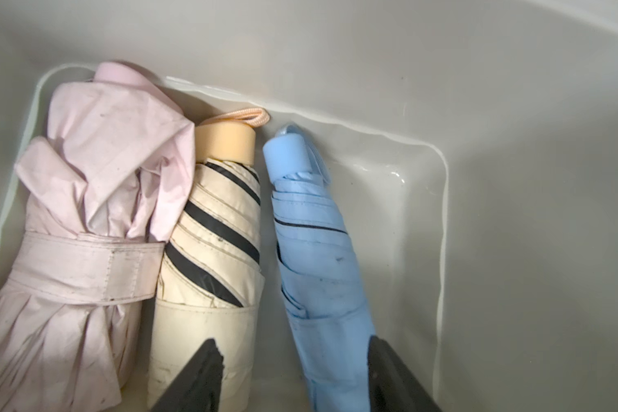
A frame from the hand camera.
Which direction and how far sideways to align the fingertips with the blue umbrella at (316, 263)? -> Right 1.1cm.
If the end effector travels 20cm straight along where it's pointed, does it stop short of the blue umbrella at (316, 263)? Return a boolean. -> False
